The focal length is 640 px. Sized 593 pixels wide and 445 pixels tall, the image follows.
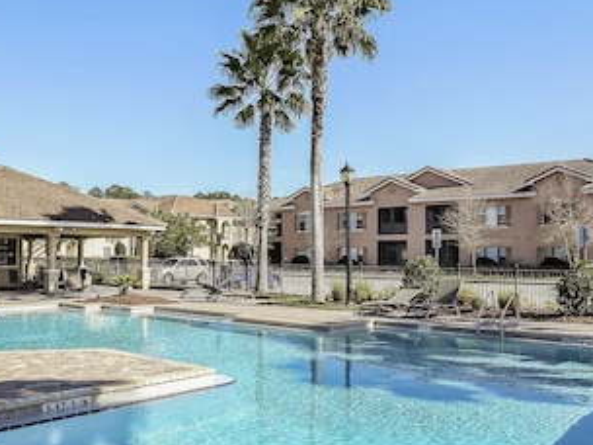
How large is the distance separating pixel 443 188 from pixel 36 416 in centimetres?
4499

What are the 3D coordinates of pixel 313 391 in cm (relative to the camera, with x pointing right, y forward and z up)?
(26, 1037, -275)

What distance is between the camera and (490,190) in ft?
155

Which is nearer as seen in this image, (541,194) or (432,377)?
(432,377)

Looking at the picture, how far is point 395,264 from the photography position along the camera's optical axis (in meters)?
50.5

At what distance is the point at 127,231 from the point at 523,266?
28012mm

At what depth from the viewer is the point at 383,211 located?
5143 centimetres

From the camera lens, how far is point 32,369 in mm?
9815

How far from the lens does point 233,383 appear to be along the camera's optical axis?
10310 mm

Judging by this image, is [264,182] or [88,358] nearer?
[88,358]

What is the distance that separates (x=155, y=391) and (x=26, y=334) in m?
8.51

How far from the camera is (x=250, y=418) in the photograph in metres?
8.59

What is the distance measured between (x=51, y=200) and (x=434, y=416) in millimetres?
22194

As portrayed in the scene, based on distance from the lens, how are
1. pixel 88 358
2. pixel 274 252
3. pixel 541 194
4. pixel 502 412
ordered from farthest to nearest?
pixel 274 252, pixel 541 194, pixel 88 358, pixel 502 412

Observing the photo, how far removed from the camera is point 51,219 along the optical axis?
976 inches

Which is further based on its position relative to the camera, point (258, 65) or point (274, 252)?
point (274, 252)

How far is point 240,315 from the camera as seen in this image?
18.4 m

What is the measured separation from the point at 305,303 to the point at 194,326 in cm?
473

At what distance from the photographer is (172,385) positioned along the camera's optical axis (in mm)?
9435

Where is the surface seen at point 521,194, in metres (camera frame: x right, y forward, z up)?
(15.25, 45.15, 1.85)

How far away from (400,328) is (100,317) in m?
9.57

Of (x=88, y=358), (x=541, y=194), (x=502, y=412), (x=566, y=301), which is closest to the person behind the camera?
(x=502, y=412)

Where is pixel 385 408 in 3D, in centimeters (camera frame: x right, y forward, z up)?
(127, 929, -270)
